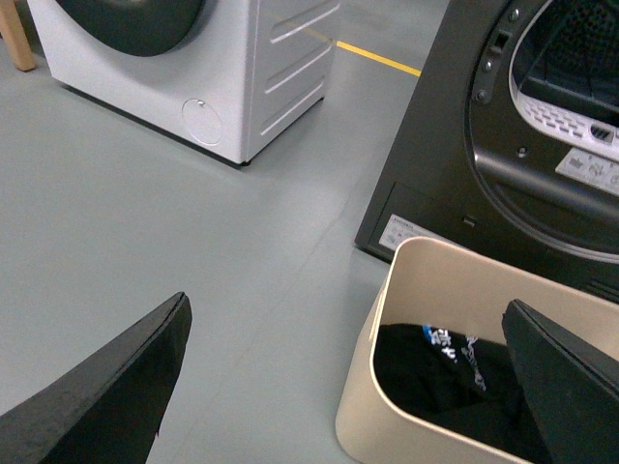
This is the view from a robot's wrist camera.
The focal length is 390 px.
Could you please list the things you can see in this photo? I can see two laundry machines, a cream basket holding dark fabric, a grey floor with a yellow line, part of a wooden leg, and two dark gripper fingers.
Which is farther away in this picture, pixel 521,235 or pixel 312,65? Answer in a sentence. The farther one is pixel 312,65.
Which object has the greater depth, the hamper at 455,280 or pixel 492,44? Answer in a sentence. The hamper at 455,280 is deeper.
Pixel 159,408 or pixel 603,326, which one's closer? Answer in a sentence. It looks like pixel 159,408 is nearer.
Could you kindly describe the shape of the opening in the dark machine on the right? The opening looks round, though only part of it is in view.
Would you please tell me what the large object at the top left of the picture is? A white washing machine or dryer
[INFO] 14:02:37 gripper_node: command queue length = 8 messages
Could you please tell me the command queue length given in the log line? 8 messages
